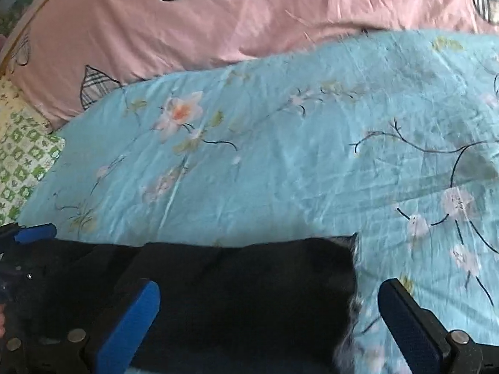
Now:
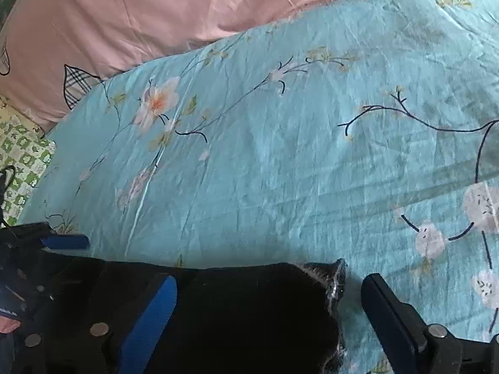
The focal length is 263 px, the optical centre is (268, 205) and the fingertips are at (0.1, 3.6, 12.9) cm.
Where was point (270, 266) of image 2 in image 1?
[301, 241]
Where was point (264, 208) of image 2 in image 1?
[293, 202]
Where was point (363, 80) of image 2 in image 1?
[369, 110]
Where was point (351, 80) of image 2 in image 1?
[359, 110]
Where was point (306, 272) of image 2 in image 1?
[332, 241]
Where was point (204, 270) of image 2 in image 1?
[242, 248]
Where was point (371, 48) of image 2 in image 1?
[375, 85]
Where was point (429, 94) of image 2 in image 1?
[419, 124]
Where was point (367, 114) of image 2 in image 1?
[371, 138]
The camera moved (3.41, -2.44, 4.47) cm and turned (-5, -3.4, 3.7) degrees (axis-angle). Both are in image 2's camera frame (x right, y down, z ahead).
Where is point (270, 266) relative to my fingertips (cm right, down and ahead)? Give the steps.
Same point in image 1: (301, 241)
Lens distortion: small
Corrected for the turn = (301, 241) rotated by (5, 3.4, -3.7) degrees = (318, 215)
Shift in y = 215 − 266 = -51 px
Pixels from centre = 215 − 205 = 10 px
Depth = (focal length × move down − pixels from centre × move ahead) ÷ shift = (263 × (-2.44) − 10 × 4.47) ÷ (-51) = (-641.72 − 44.7) ÷ (-51) = -686.42 ÷ (-51) = 13.5 cm
Right of the camera = (x − centre x) × depth ÷ focal length = (270 − 268) × 13.5 ÷ 263 = 0.1 cm
Down from the camera = (y − centre y) × depth ÷ focal length = (266 − 205) × 13.5 ÷ 263 = 3.1 cm
Offset = (right, down, depth) − fingertips = (0.1, 3.1, 13.5) − (0.1, 3.6, 12.9) = (0.0, -0.5, 0.6) cm
If I closed now, would that point be between the fingertips? maybe
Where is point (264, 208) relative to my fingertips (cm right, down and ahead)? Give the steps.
Same point in image 1: (293, 202)
Lens distortion: small
Corrected for the turn = (293, 202) rotated by (5, 3.4, -3.7) degrees = (308, 177)
Shift in x = 308 − 264 = 44 px
Pixels from centre = 308 − 268 = 40 px
Depth = (focal length × move right − pixels from centre × move ahead) ÷ shift = (263 × 3.41 − 40 × 4.47) ÷ 44 = (896.83 − 178.8) ÷ 44 = 718.03 ÷ 44 = 16.3 cm
Right of the camera = (x − centre x) × depth ÷ focal length = (264 − 268) × 16.3 ÷ 263 = -0.2 cm
Down from the camera = (y − centre y) × depth ÷ focal length = (208 − 205) × 16.3 ÷ 263 = 0.2 cm
Offset = (right, down, depth) − fingertips = (-0.2, 0.2, 16.3) − (0.1, 3.6, 12.9) = (-0.3, -3.4, 3.4) cm
If I closed now, would that point be between the fingertips? no
